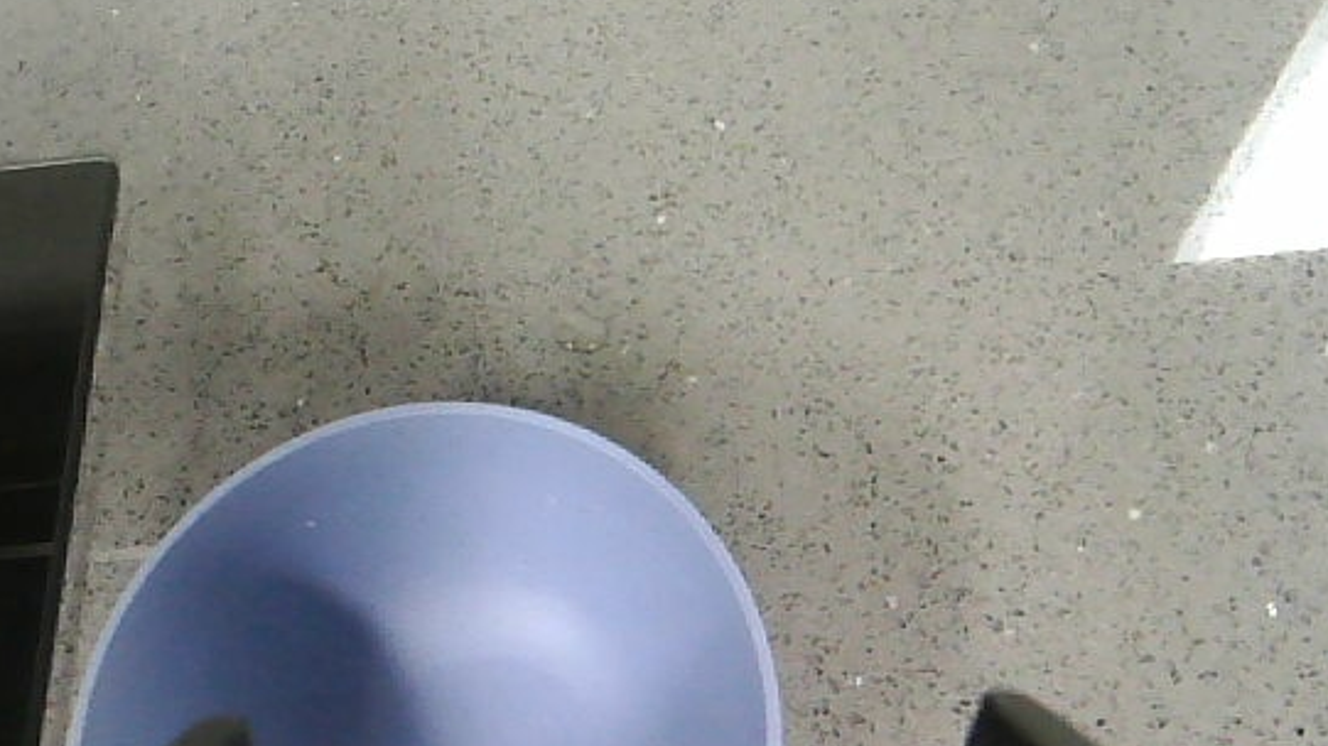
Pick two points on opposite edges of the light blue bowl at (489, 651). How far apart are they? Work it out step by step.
Actual size ≈ 14.8 cm
Opposite edges: (69, 743), (781, 743)
Size in pixels = 781 − 69 = 712 px
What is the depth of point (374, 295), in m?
0.383
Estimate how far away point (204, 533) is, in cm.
27.6
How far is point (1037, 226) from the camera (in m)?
0.372
